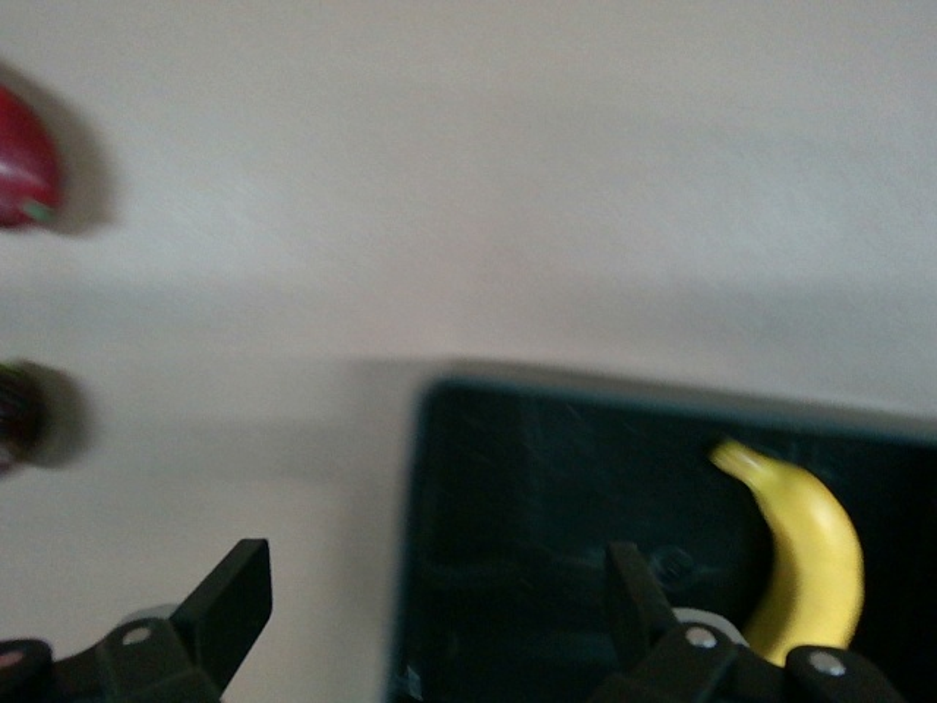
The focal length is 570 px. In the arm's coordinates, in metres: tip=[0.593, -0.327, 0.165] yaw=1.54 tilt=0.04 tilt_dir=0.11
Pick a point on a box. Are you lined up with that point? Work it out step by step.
Box: pixel (557, 497)
Going straight down, the gripper lands at: (454, 429)
Offset right in the image ≈ 0.059 m
Offset up in the image ≈ -0.042 m
Image right, in the arm's axes = (cos(yaw), sin(yaw)) = (cos(1.54), sin(1.54)) = (0.031, 1.000)
Image up, in the arm's axes = (-sin(yaw), cos(yaw)) = (-1.000, 0.031)
Move = offset right × image right + offset up × image up = 0.059 × (0.031, 1.000) + (-0.042) × (-1.000, 0.031) = (0.044, 0.058) m
Target = tip + move = (0.593, -0.327) + (0.044, 0.058) = (0.637, -0.269) m
Distance to move = √(0.044² + 0.058²) = 0.073 m
Lined up (within 0.02 m)? 0.073 ≥ 0.02, so no
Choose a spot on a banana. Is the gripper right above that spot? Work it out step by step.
Banana: pixel (810, 545)
Going straight down, the gripper lands at: (454, 429)
Offset right in the image ≈ 0.193 m
Offset up in the image ≈ -0.060 m
Image right, in the arm's axes = (cos(yaw), sin(yaw)) = (cos(1.54), sin(1.54)) = (0.031, 1.000)
Image up, in the arm's axes = (-sin(yaw), cos(yaw)) = (-1.000, 0.031)
Move = offset right × image right + offset up × image up = 0.193 × (0.031, 1.000) + (-0.060) × (-1.000, 0.031) = (0.066, 0.191) m
Target = tip + move = (0.593, -0.327) + (0.066, 0.191) = (0.659, -0.136) m
Distance to move = √(0.066² + 0.191²) = 0.202 m
Lined up (within 0.02 m)? 0.202 ≥ 0.02, so no
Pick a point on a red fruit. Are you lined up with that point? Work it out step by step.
Red fruit: pixel (24, 176)
Going straight down, the gripper lands at: (454, 429)
Offset right in the image ≈ -0.200 m
Offset up in the image ≈ 0.138 m
Image right, in the arm's axes = (cos(yaw), sin(yaw)) = (cos(1.54), sin(1.54)) = (0.031, 1.000)
Image up, in the arm's axes = (-sin(yaw), cos(yaw)) = (-1.000, 0.031)
Move = offset right × image right + offset up × image up = -0.200 × (0.031, 1.000) + 0.138 × (-1.000, 0.031) = (-0.144, -0.196) m
Target = tip + move = (0.593, -0.327) + (-0.144, -0.196) = (0.449, -0.523) m
Distance to move = √((-0.144)² + (-0.196)²) = 0.243 m
Lined up (within 0.02 m)? 0.243 ≥ 0.02, so no
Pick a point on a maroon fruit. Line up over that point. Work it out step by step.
Maroon fruit: pixel (15, 416)
Going straight down, the gripper lands at: (454, 429)
Offset right in the image ≈ -0.227 m
Offset up in the image ≈ 0.020 m
Image right, in the arm's axes = (cos(yaw), sin(yaw)) = (cos(1.54), sin(1.54)) = (0.031, 1.000)
Image up, in the arm's axes = (-sin(yaw), cos(yaw)) = (-1.000, 0.031)
Move = offset right × image right + offset up × image up = -0.227 × (0.031, 1.000) + 0.020 × (-1.000, 0.031) = (-0.027, -0.226) m
Target = tip + move = (0.593, -0.327) + (-0.027, -0.226) = (0.566, -0.553) m
Distance to move = √((-0.027)² + (-0.226)²) = 0.228 m
Lined up before moving (within 0.02 m)? 0.228 ≥ 0.02, so no
